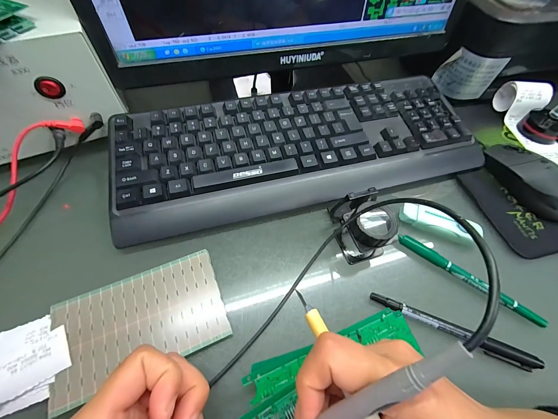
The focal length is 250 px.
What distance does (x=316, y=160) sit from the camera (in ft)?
0.908

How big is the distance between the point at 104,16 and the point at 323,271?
0.323 m

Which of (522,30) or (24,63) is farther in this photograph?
(522,30)

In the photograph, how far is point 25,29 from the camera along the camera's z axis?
214mm

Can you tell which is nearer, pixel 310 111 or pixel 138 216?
pixel 138 216

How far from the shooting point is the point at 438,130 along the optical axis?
0.316 meters

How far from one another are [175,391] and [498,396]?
25.1 cm

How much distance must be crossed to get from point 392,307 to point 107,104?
364 mm

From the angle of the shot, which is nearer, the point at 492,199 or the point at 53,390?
the point at 53,390

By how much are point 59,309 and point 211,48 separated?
29.3cm

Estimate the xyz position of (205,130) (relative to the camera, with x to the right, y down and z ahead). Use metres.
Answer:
(-0.084, -0.090, 0.282)

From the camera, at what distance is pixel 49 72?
23.6cm

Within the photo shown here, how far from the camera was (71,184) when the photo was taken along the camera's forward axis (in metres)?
0.289

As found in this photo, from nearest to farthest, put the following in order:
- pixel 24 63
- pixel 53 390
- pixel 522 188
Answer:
pixel 53 390 < pixel 24 63 < pixel 522 188

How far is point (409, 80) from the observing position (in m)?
0.363

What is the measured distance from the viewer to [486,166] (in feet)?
1.055

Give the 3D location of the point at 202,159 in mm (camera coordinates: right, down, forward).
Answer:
(-82, -54, 267)

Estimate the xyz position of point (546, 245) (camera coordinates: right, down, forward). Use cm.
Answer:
(29.2, 4.0, 26.9)

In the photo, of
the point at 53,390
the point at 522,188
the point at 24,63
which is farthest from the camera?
the point at 522,188

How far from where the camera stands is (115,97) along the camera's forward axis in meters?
0.278

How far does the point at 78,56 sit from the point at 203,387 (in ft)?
0.999

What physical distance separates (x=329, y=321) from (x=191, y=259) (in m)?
0.138

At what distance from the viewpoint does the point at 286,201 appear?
10.55 inches
